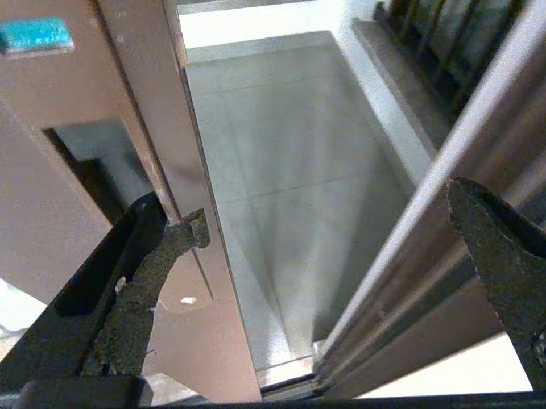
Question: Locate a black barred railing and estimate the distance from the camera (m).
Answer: (431, 34), 1.1 m

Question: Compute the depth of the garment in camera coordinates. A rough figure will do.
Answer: No garment in this image.

